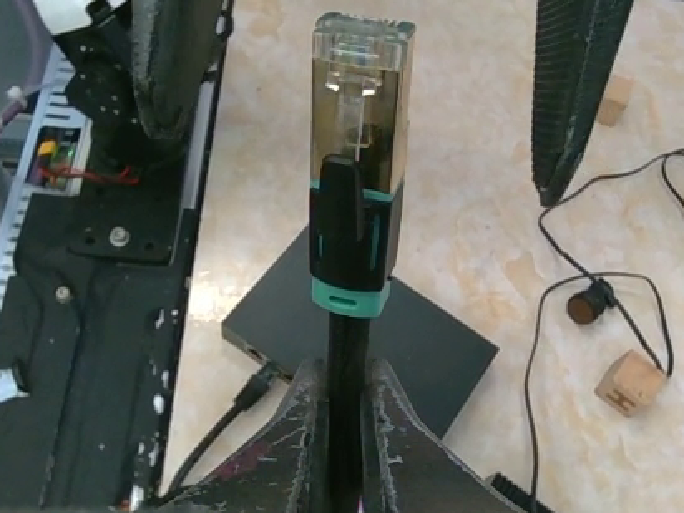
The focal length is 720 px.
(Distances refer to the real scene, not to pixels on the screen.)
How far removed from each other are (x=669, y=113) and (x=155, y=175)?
1.470 feet

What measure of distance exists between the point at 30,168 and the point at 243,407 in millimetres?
238

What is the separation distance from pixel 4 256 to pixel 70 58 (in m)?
0.148

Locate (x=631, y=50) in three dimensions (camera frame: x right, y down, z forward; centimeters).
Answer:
(27.2, -19.3, 66.6)

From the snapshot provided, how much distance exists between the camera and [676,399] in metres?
0.505

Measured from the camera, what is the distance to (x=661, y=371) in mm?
481

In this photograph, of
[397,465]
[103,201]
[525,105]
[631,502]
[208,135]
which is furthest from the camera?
[525,105]

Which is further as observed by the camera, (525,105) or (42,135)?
(525,105)

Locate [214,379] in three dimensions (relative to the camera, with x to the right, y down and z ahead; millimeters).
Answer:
(-83, 81, 475)

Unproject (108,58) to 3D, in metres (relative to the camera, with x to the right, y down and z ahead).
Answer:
(-0.132, -0.112, 0.417)

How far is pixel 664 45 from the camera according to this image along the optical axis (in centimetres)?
67.5

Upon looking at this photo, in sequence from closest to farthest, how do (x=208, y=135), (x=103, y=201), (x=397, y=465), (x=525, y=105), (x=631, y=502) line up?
(x=397, y=465) < (x=631, y=502) < (x=103, y=201) < (x=208, y=135) < (x=525, y=105)

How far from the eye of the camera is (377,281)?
0.107m

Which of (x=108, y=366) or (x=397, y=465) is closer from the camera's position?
(x=397, y=465)

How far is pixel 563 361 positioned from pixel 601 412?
0.044m

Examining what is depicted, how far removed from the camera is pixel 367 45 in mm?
86

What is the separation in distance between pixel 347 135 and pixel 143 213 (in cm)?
44.7

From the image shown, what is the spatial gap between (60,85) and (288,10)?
0.662 ft

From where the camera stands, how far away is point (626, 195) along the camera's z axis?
58.6 cm

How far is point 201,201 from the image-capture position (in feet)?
1.775

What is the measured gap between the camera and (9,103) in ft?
1.802

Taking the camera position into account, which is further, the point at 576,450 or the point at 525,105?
the point at 525,105

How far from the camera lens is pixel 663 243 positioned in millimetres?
568
